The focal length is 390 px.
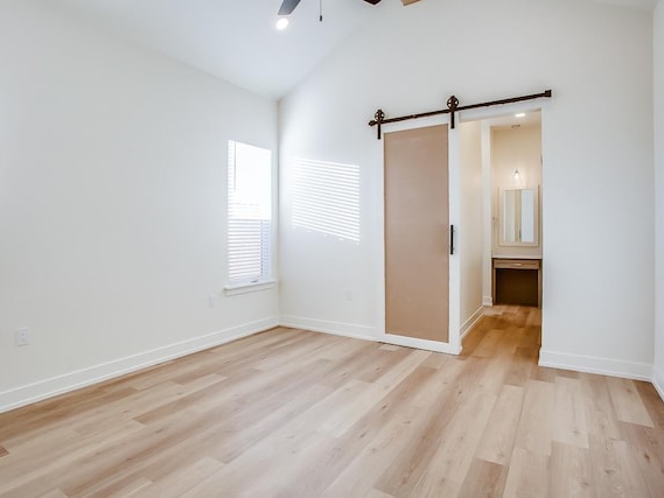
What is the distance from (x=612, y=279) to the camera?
10.8ft

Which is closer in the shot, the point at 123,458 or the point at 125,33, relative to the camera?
the point at 123,458

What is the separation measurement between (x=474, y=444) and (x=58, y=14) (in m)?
3.99

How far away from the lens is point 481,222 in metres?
5.88

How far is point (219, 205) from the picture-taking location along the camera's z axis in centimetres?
417

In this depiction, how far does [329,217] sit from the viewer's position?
4.62 m

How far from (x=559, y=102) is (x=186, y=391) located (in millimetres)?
3839

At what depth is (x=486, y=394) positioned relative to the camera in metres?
2.91

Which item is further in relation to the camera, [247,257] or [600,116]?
[247,257]

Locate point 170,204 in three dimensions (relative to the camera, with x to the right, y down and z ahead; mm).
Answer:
(-1523, -418, 3645)

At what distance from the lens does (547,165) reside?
11.4ft

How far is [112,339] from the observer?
10.4 ft

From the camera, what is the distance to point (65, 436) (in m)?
2.24

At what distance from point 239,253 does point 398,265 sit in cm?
178

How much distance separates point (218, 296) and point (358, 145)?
7.48ft

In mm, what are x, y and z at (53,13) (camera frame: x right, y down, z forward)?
(-2021, -1707, 2759)

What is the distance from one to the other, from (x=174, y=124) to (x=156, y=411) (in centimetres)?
253

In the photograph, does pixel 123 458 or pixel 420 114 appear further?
pixel 420 114

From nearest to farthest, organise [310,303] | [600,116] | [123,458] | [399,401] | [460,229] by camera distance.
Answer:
[123,458], [399,401], [600,116], [460,229], [310,303]

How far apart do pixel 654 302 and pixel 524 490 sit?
2194 millimetres

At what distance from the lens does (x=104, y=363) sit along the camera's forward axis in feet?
10.2

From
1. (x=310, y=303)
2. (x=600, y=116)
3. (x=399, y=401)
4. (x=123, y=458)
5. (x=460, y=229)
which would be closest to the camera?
(x=123, y=458)

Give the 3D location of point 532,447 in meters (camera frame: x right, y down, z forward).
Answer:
(1.09, 1.08, 2.19)
